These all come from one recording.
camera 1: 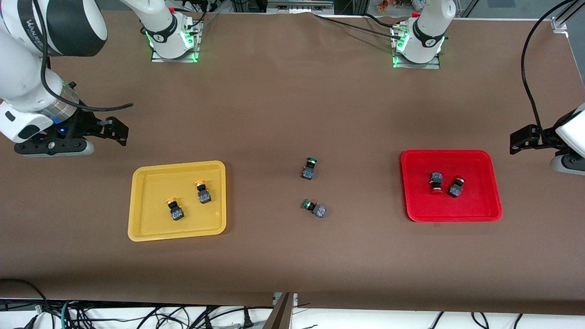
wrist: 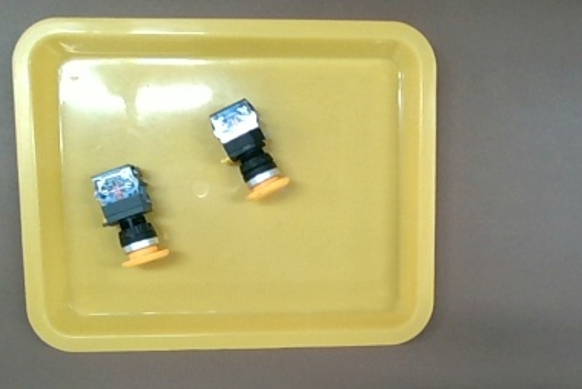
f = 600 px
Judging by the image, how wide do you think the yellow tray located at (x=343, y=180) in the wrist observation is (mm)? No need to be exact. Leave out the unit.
335
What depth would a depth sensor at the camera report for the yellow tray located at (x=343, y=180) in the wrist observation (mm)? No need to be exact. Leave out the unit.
511
